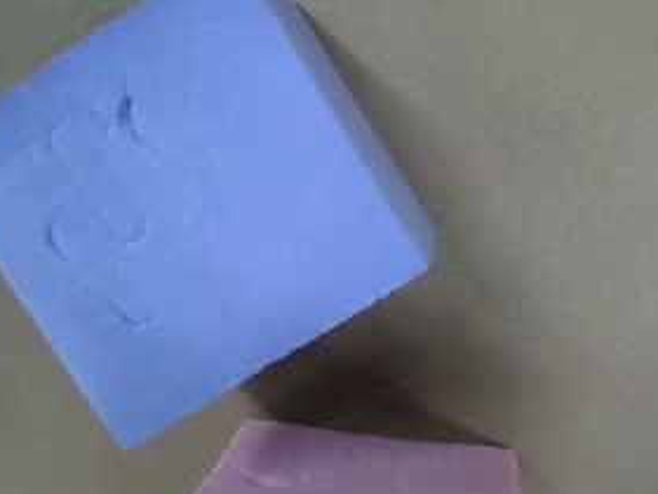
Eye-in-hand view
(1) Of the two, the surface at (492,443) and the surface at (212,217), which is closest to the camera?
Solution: The surface at (212,217).
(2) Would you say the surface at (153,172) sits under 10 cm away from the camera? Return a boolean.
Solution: False
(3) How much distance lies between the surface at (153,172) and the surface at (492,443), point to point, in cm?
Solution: 10.5 cm.
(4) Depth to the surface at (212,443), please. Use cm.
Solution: 21.6 cm.
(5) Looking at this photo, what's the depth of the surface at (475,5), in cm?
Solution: 19.7 cm.
